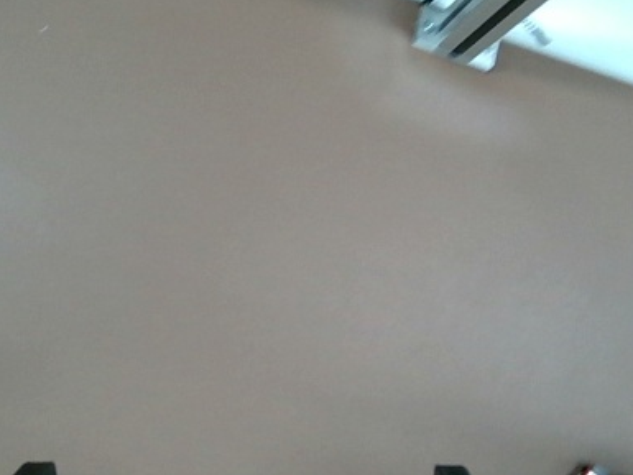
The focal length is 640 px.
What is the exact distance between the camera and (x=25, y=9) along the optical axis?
1.761ft

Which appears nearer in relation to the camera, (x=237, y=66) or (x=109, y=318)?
(x=109, y=318)

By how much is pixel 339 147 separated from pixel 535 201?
0.198 metres

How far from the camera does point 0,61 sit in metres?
0.529

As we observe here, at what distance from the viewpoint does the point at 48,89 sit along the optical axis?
0.535 m

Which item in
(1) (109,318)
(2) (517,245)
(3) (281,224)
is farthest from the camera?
(2) (517,245)

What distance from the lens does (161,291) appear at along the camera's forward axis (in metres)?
0.542

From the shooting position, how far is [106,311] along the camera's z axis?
1.741 ft

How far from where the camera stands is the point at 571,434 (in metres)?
0.613

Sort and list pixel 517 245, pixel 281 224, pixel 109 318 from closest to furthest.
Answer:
pixel 109 318 < pixel 281 224 < pixel 517 245

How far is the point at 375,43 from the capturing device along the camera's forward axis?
1.969 ft

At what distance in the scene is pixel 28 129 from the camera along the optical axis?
0.529 m

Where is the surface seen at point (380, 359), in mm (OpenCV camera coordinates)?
(58, 111, 579)

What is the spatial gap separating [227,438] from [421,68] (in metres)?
0.381

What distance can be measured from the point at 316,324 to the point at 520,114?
28.3 cm

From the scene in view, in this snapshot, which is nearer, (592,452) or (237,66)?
(237,66)

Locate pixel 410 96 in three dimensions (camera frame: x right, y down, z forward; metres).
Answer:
(0.087, -0.131, 0.603)

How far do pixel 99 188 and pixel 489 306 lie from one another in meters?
0.370

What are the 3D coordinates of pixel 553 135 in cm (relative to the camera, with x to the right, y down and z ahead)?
(22.9, -9.9, 63.3)

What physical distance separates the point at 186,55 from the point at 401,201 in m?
0.234

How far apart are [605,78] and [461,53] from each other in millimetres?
164

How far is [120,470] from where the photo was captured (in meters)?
0.522

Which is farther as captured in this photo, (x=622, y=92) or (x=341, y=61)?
(x=622, y=92)
